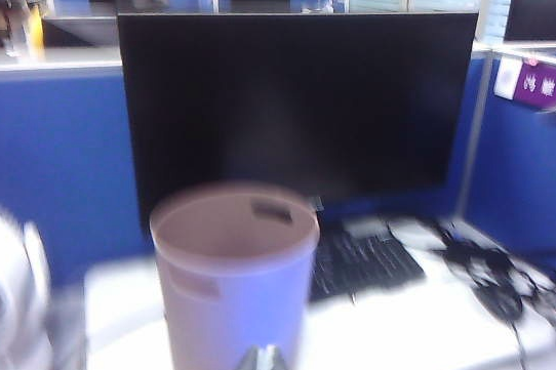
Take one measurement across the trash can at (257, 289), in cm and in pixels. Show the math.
Physical size ~ 17.2 cm
Edges: (164, 305), (310, 281)
Size in the image = sqrt((310 - 164)**2 + (305 - 281)**2) = 148 px
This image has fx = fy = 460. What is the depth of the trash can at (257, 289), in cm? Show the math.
Distance from the camera = focal length * physical size / size in the image = 460 * 17.2 / 148 = 53.5 cm
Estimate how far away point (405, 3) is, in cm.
378.2
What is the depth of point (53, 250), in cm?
85.4
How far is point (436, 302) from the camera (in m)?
0.848
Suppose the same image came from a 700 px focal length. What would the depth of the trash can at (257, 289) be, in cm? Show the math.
Distance from the camera = focal length * physical size / size in the image = 700 * 17.2 / 148 = 81.4 cm
